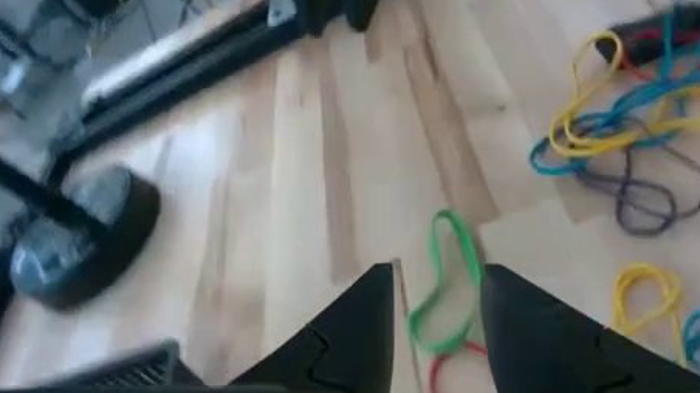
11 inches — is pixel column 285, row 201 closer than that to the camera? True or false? false
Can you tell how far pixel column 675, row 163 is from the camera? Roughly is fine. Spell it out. eight inches
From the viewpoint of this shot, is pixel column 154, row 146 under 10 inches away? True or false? false
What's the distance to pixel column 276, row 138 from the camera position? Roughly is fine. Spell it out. sixteen inches
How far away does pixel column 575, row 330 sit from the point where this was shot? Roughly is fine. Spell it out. three inches
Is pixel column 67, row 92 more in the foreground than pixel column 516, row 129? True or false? false
